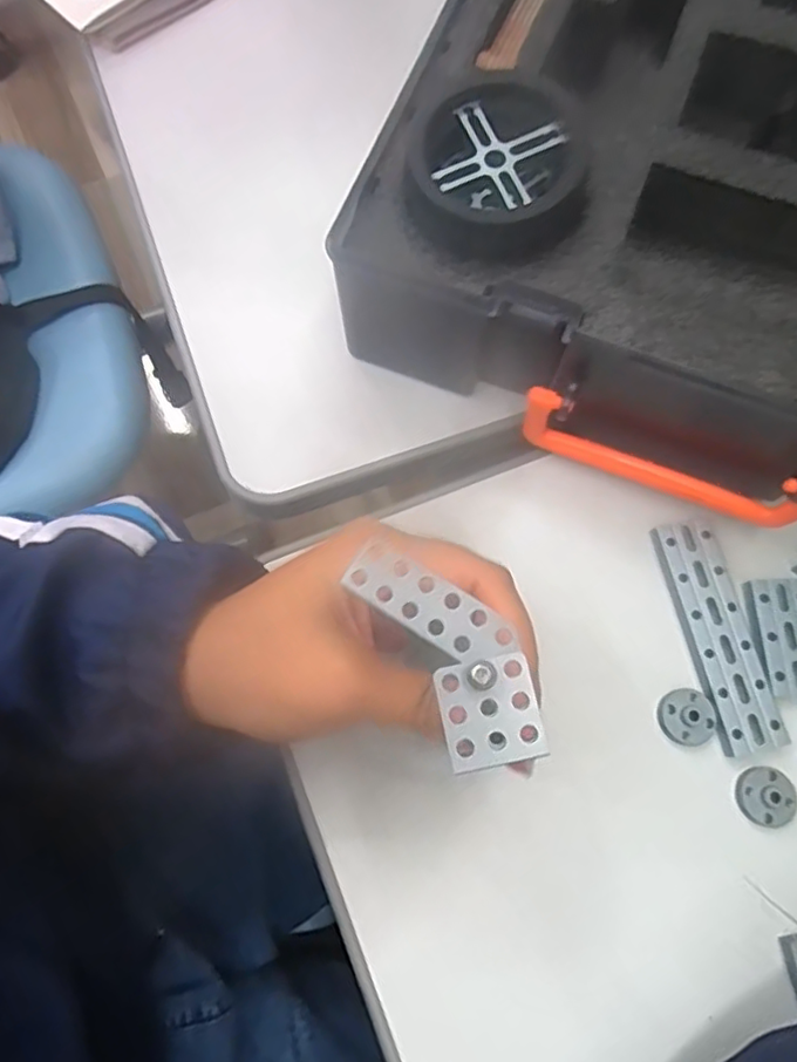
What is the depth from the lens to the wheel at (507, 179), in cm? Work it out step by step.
Opposite edges: (495, 75), (495, 262)
Real size across the line of sight: about 6.9 cm
Size in the image = 262 - 75 = 187 px
Focal length: about 680 px
Depth = focal length * real size / size in the image = 680 * 6.9 / 187 = 25.1 cm
